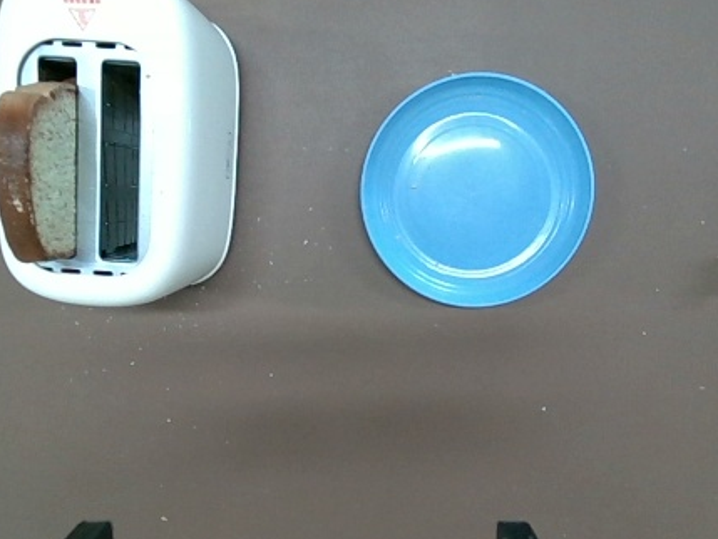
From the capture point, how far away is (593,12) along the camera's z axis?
56.3 cm

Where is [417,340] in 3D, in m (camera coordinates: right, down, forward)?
(0.054, 0.066, 0.599)

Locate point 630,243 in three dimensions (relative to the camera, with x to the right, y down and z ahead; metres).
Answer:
(0.244, -0.023, 0.588)

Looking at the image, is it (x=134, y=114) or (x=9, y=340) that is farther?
(x=9, y=340)

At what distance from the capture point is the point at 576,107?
0.57 metres

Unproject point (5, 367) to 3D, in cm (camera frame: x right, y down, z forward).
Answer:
(-33.6, 9.3, 60.4)

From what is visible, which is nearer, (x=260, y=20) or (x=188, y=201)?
(x=188, y=201)

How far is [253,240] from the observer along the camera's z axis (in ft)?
1.93

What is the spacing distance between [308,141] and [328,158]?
0.02 meters

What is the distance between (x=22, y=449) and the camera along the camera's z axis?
2.016 feet

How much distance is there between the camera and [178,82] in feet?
1.38

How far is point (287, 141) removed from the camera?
0.58 meters

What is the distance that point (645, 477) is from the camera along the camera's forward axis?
0.61 metres

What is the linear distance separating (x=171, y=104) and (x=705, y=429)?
1.805 ft

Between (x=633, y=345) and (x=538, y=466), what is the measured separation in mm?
144

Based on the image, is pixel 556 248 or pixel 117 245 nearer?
pixel 117 245

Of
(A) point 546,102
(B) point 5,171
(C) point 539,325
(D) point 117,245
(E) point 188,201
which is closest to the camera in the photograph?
(B) point 5,171

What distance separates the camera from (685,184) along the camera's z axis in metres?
0.58

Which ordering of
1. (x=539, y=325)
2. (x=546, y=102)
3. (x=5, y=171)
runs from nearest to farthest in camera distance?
(x=5, y=171) → (x=546, y=102) → (x=539, y=325)

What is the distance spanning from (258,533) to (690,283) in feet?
1.54

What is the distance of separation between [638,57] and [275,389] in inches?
17.23

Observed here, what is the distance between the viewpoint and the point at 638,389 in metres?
0.60

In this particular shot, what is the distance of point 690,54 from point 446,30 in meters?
0.21
